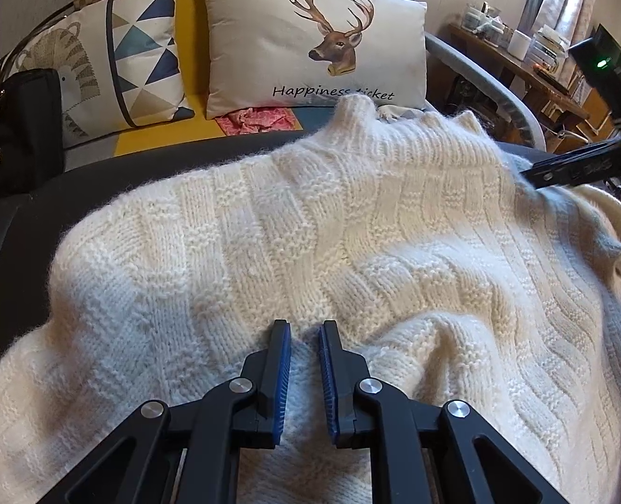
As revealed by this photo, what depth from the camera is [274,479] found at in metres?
0.082

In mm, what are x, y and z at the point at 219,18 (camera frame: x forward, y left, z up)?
(388, 164, 439)

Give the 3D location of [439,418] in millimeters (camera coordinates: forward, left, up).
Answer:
(66, -37, -47)

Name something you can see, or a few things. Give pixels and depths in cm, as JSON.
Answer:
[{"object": "cream knitted sweater", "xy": [307, 235], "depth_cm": 12.6}]

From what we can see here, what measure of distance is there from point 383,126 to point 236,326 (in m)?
0.131

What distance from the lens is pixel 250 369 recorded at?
86 millimetres

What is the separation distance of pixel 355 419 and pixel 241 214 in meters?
0.100

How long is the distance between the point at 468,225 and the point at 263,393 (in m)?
0.153

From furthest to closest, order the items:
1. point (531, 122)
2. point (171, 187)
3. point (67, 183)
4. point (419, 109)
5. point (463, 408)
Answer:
point (419, 109)
point (531, 122)
point (67, 183)
point (171, 187)
point (463, 408)

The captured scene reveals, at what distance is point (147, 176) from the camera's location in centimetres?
17.5

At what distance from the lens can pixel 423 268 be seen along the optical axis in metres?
0.129

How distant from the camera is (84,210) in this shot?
0.154 m

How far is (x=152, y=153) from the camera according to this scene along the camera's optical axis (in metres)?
0.188

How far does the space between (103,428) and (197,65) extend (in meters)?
0.649

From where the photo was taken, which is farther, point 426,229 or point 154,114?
point 154,114

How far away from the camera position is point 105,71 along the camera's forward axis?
34.5 centimetres

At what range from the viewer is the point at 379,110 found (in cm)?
56.7

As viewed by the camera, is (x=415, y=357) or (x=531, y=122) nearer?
(x=415, y=357)
